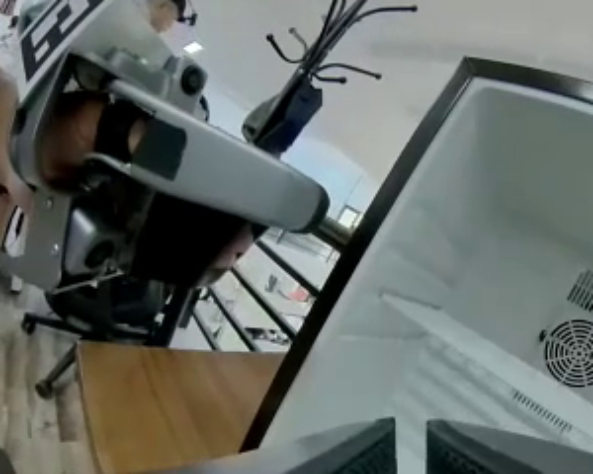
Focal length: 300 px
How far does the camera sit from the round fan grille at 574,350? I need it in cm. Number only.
24.1
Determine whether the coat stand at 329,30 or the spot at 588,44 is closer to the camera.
coat stand at 329,30
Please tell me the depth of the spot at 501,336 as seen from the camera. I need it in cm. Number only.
31.4
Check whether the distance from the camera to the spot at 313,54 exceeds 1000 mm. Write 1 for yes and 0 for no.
0
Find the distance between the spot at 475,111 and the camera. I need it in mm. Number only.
221
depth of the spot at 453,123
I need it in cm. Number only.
21.9
